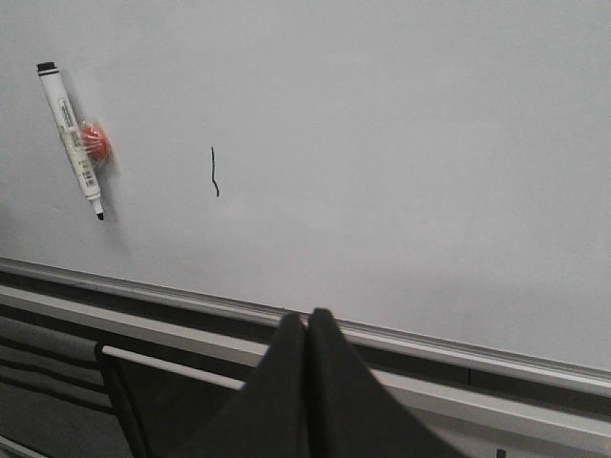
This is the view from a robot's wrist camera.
Tell me which of the spot at pixel [158, 324] and the spot at pixel [35, 357] sits nearer to the lens. Reply in plain English.

It's the spot at pixel [158, 324].

Tell me which of the spot at pixel [94, 415] and the spot at pixel [371, 273] sits nearer to the lens. Reply in plain English.

It's the spot at pixel [371, 273].

Tell me which of the spot at pixel [228, 272] and the spot at pixel [103, 37] sits nearer to the lens. Reply in plain English.

It's the spot at pixel [103, 37].

